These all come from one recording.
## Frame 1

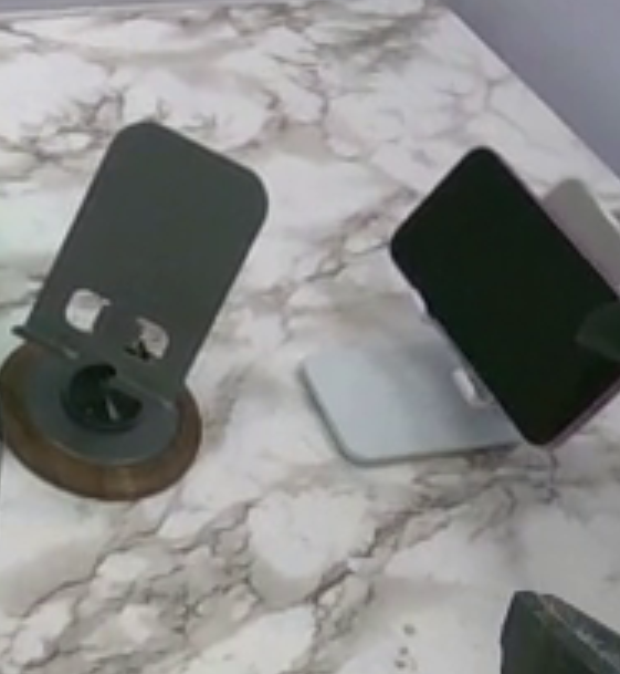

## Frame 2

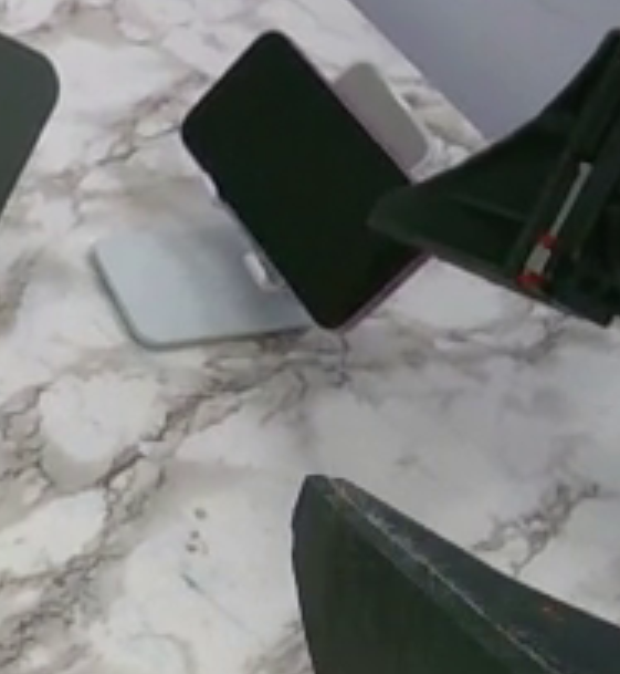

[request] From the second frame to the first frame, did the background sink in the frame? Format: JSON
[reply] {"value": "yes"}
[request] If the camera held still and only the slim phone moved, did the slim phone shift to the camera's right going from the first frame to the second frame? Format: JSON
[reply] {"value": "no"}
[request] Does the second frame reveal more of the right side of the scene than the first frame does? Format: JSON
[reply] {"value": "yes"}
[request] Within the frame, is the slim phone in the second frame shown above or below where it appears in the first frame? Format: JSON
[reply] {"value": "above"}
